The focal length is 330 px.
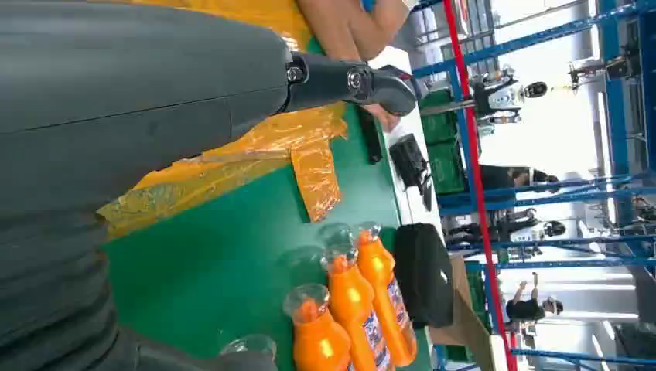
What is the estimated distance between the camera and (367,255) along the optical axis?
62.6 cm

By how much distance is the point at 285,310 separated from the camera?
452mm

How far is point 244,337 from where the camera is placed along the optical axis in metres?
0.36

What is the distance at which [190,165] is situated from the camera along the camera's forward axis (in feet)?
1.17

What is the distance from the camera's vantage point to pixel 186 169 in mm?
351

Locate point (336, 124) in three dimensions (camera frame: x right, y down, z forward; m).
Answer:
(0.008, -0.131, 0.685)

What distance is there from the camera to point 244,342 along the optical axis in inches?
14.08

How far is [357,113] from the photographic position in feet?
2.73

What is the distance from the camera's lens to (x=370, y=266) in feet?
2.04

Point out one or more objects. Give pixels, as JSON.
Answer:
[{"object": "sheet", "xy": [233, 166]}, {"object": "bottle caps", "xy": [308, 302]}]
